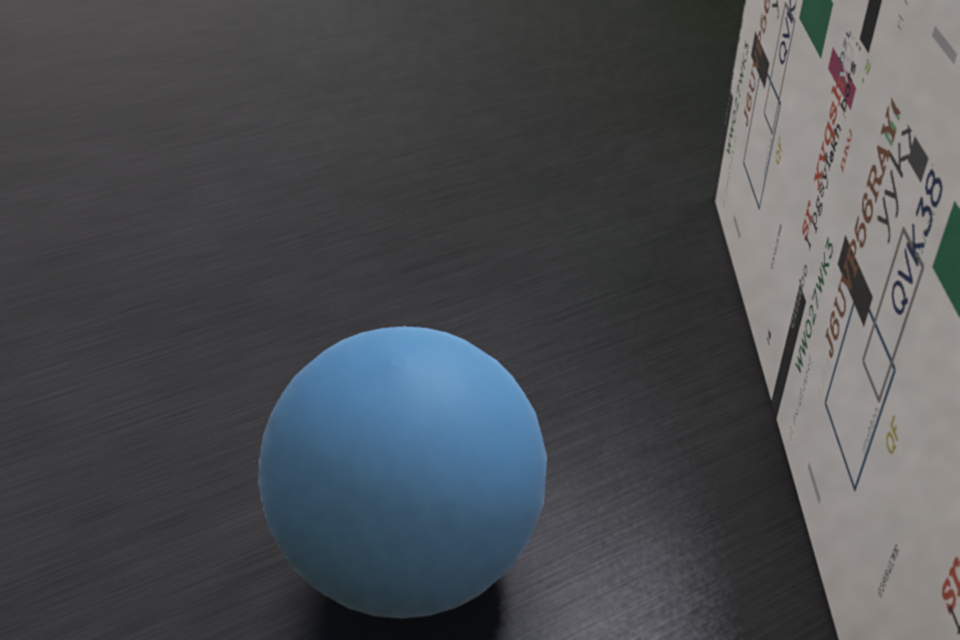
Query: What width must the gripper clear to close on the ball (centimeters)? A rough figure will do.
Result: 6cm
